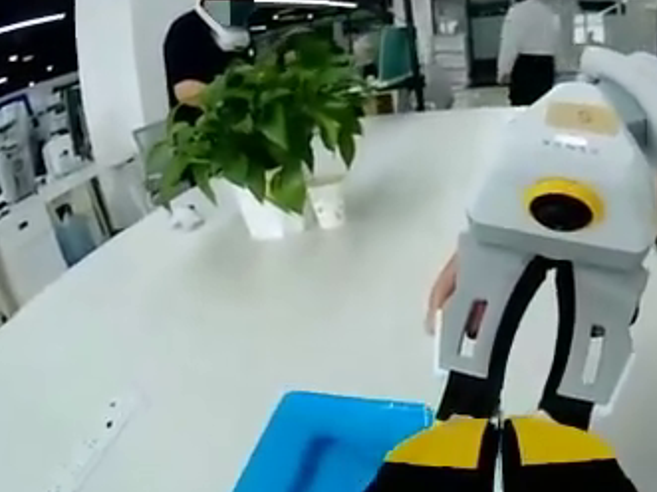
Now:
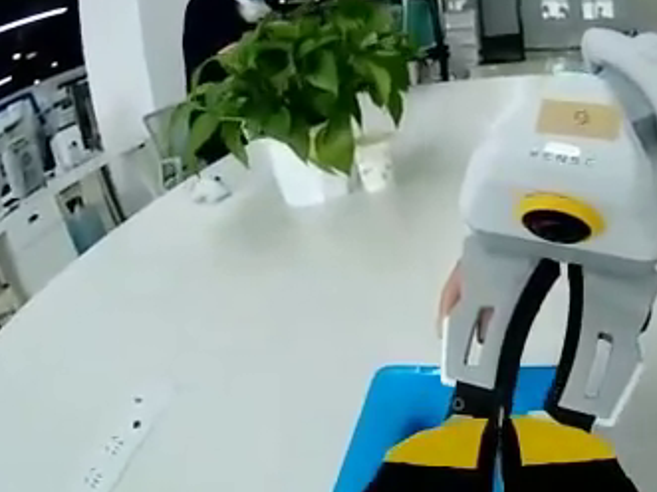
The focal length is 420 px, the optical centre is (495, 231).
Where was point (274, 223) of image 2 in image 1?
[240, 253]
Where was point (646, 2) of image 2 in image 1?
[635, 28]
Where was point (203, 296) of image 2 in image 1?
[173, 319]
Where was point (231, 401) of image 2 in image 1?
[190, 415]
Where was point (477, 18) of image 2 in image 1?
[467, 42]
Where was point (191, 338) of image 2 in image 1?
[161, 357]
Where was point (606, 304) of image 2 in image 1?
moved
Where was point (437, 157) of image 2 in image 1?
[398, 193]
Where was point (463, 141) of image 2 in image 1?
[425, 177]
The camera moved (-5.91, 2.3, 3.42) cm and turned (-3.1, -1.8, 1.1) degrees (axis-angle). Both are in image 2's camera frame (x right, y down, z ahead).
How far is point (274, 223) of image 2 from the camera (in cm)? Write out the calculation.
In image 1: (240, 253)
Lens distortion: too large to triangulate
Estimated depth: about 58.6 cm
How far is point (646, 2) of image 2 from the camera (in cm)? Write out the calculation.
In image 1: (635, 28)
Lens distortion: too large to triangulate
Estimated depth: about 507.4 cm
